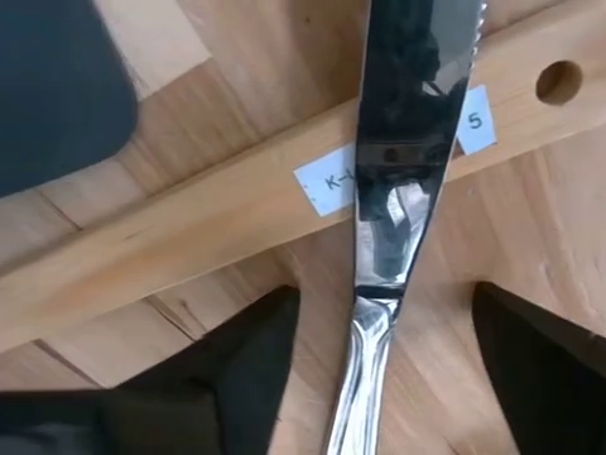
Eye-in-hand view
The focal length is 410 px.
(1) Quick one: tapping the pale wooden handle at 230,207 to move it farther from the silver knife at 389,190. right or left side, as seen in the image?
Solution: right
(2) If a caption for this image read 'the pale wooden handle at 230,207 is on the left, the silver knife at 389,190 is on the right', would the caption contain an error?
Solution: no
